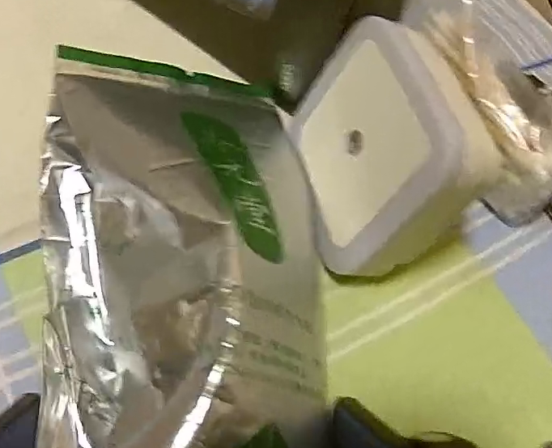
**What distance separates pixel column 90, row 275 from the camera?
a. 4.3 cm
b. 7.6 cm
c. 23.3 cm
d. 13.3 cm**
d

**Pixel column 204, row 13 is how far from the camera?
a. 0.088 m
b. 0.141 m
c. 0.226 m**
c

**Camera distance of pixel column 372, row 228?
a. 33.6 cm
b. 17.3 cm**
b

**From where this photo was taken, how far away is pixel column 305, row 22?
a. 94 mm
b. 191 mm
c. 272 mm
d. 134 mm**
b

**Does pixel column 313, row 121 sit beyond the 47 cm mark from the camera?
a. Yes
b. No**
b

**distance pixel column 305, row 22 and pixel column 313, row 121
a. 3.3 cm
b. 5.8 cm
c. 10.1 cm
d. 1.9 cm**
a

